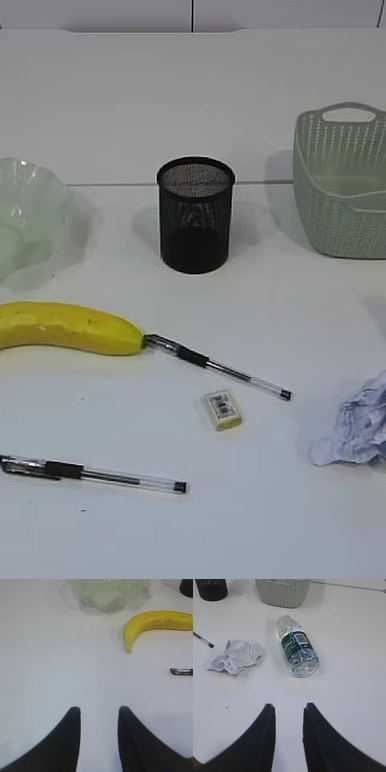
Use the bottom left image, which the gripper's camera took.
relative position of the banana at (159, 623) wrt fingertips in gripper coords
[cm] Roughly is fine. Answer in JSON. Positive means left and up and forward.
Answer:
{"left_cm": -14, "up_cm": 1, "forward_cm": 37}
